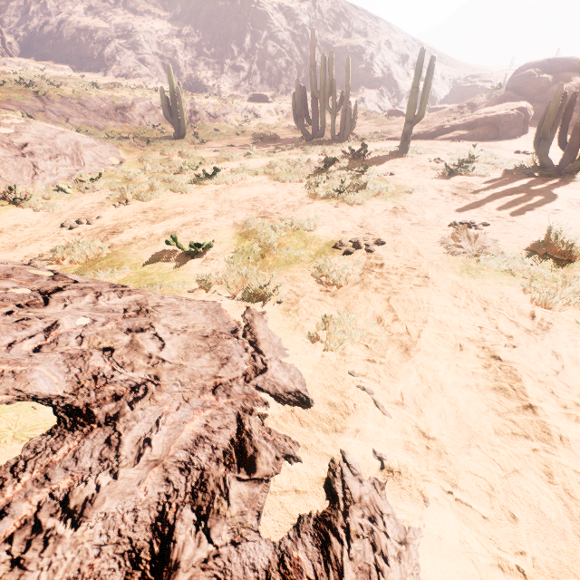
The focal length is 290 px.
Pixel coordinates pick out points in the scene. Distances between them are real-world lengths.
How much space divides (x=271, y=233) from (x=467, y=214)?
4130mm

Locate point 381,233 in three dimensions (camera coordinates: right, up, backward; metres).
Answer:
(1.72, 1.06, -5.43)

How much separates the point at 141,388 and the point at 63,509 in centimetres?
56

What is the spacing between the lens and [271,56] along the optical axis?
43188mm

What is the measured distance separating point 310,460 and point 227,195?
7900 mm

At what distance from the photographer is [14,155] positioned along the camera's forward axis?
9.22 m

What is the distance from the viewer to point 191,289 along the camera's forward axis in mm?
3736

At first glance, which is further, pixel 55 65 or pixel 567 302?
pixel 55 65

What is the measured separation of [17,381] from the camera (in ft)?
3.65

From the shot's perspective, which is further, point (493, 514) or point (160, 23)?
point (160, 23)

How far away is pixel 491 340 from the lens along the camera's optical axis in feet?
9.53

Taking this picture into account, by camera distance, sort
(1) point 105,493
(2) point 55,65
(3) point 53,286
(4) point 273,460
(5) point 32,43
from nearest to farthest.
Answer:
(1) point 105,493, (4) point 273,460, (3) point 53,286, (2) point 55,65, (5) point 32,43

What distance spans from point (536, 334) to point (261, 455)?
10.3ft

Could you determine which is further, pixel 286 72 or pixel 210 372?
pixel 286 72

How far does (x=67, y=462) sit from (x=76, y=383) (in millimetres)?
369

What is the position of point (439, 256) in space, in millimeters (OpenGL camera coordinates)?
(2327, 527, -4500)

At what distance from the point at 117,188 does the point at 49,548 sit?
10.9 m

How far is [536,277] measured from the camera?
12.6 ft

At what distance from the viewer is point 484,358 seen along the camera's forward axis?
8.87ft

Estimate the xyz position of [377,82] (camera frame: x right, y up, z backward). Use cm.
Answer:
(1242, 2954, -4119)

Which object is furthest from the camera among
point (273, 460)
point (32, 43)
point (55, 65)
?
point (32, 43)

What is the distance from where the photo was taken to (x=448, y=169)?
30.1 ft

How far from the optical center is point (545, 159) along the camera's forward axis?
8.73 metres
